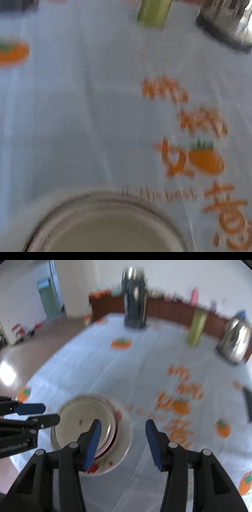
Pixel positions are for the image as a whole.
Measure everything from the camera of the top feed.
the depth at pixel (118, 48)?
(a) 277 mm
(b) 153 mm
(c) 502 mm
(c) 502 mm

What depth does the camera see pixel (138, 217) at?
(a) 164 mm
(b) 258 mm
(a) 164 mm

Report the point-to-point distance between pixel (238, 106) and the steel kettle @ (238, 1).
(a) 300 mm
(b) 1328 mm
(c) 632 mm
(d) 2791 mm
(a) 300 mm

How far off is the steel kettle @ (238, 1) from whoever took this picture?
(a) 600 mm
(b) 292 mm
(a) 600 mm

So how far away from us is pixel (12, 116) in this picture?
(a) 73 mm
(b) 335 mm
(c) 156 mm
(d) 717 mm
(b) 335 mm

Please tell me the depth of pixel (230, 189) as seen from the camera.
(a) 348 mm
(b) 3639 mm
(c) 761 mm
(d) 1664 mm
(a) 348 mm

